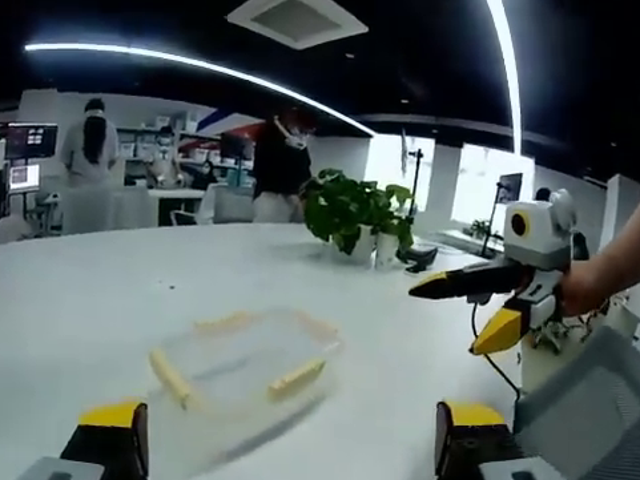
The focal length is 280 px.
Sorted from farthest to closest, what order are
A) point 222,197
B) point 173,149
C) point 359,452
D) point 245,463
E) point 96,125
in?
point 173,149 → point 222,197 → point 96,125 → point 359,452 → point 245,463

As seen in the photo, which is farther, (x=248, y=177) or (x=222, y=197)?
(x=248, y=177)

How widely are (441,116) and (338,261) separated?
5458mm

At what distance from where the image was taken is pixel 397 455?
20.1 cm

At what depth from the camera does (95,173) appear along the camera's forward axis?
1.73 metres

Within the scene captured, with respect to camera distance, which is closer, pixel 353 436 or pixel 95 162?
pixel 353 436

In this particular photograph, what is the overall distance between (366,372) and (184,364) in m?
0.23

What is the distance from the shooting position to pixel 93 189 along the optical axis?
101.0cm

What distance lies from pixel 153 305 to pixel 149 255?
30.5cm

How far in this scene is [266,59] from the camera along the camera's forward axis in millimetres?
3659

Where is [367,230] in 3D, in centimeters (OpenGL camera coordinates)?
(14.9, 3.1, -87.6)

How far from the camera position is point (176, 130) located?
5094 mm

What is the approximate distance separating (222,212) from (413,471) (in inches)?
112.76

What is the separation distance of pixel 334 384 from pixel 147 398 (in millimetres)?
214

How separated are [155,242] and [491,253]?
3132mm

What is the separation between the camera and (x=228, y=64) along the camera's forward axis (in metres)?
3.80

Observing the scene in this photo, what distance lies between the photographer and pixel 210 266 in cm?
64.3

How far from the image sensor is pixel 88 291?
15.10 inches

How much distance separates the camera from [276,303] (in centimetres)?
50.5

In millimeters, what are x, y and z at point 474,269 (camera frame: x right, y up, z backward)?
(185, -30, -301)

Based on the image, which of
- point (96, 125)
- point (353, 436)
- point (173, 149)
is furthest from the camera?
point (173, 149)

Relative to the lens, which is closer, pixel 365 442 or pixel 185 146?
pixel 365 442

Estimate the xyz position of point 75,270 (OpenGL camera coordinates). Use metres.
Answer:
(-0.550, -0.049, -0.455)
